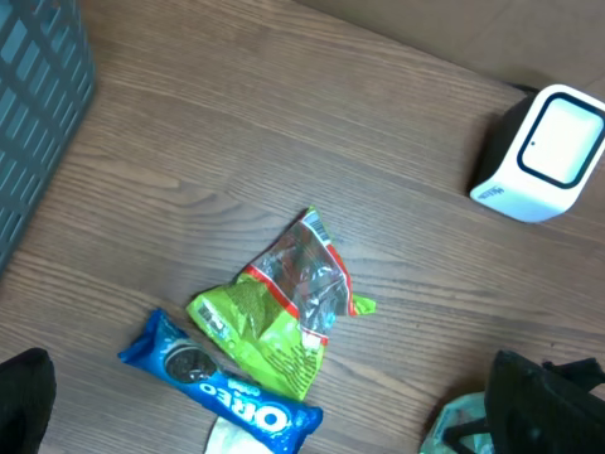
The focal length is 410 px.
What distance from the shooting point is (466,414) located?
0.432 metres

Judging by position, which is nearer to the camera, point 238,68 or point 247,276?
point 247,276

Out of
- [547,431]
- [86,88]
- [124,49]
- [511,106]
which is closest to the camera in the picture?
[547,431]

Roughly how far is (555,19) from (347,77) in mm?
210

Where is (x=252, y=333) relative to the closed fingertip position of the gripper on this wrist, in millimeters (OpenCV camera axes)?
(-38, 67, 289)

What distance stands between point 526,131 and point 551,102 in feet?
0.121

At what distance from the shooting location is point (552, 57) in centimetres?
47.7

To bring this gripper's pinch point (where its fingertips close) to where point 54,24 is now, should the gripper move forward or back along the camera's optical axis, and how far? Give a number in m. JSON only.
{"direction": "forward", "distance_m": 0.175}

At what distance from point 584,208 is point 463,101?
196 mm

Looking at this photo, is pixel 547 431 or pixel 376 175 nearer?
pixel 547 431

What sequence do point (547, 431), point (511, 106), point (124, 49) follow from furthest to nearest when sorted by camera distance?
point (511, 106), point (124, 49), point (547, 431)

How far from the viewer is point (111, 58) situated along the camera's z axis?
430 mm

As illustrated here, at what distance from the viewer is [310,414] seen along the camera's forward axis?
38.8cm

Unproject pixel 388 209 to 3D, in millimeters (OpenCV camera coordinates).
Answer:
(96, -19, 472)

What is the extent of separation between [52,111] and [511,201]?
46.2cm

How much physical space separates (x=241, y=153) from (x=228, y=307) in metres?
0.168

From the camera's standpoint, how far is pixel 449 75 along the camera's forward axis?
0.516 meters

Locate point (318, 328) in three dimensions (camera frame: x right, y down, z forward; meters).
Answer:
(0.015, 0.101, 0.410)

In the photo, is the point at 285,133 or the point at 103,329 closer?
the point at 103,329

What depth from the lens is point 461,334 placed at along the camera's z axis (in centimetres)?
46.7

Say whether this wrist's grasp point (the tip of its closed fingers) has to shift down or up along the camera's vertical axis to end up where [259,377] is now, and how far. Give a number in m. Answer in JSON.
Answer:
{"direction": "down", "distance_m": 0.115}

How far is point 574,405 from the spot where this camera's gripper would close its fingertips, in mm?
60

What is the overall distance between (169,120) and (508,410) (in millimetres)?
424

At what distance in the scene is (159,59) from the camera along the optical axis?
44.2 cm

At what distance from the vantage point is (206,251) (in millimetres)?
421

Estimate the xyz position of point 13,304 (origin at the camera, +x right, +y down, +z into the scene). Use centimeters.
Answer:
(-28.3, 7.6, 37.3)

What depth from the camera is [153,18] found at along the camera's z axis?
447mm
